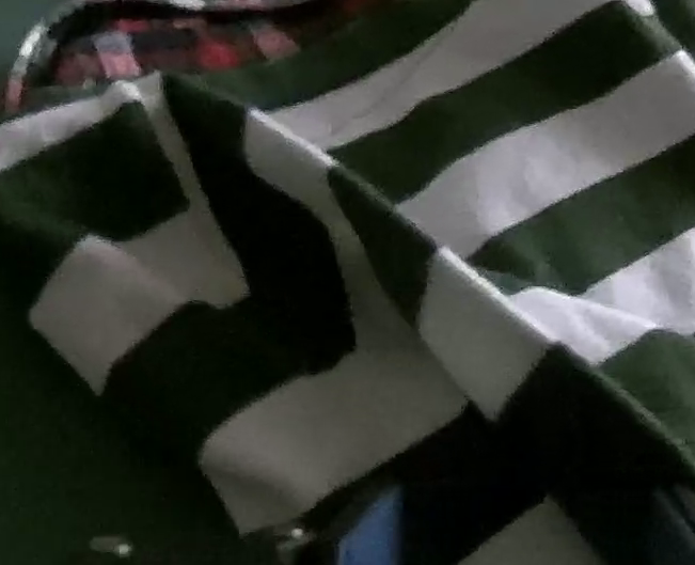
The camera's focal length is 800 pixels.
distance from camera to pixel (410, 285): 6.4 inches
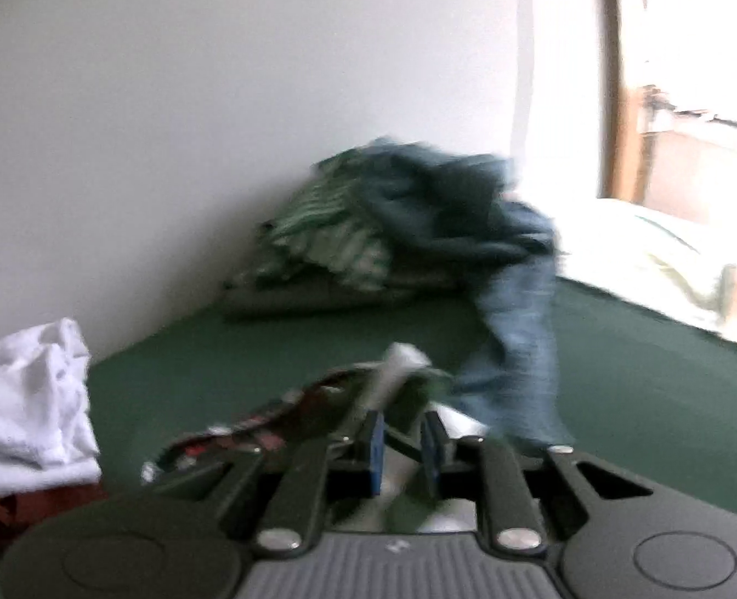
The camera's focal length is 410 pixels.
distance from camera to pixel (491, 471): 3.0 inches
